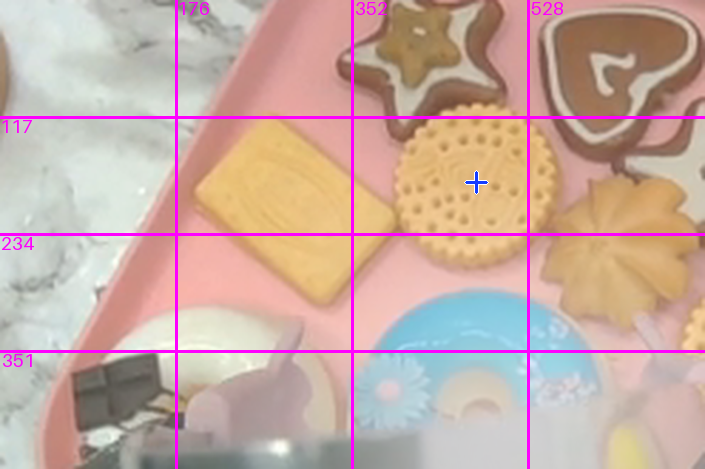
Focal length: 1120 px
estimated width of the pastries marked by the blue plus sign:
4.9 cm
